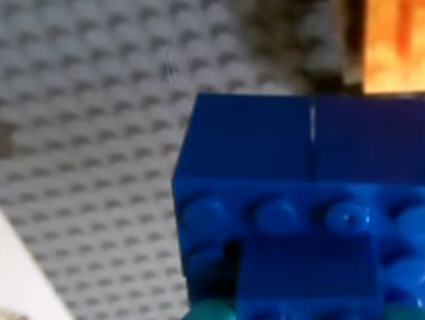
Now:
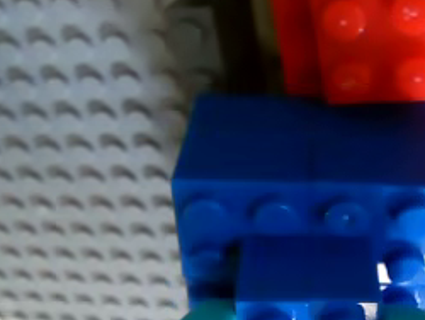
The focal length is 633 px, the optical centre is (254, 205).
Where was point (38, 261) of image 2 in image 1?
[87, 97]
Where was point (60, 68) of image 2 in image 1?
out of view
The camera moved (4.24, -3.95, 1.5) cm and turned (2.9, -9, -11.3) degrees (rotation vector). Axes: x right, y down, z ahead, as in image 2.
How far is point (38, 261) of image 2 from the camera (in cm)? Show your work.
Same point in image 1: (87, 97)
Lens distortion: small
Corrected for the turn = (87, 97) rotated by (-2.9, 9, 11.3) degrees = (210, 112)
Parallax in x = 210 - 38 = 172 px
Pixels from centre = 210 - 254 = -44 px
Depth = (focal length * move right - pixels from centre * move ahead) / parallax = (633 * 4.24 - (-44) * 1.5) / 172 = (2683.92 - (-66)) / 172 = 2749.92 / 172 = 16.0 cm
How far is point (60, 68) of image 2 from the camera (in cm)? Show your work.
Same point in image 1: out of view, so can't triangulate
Depth by eye ≈ 12.5 cm
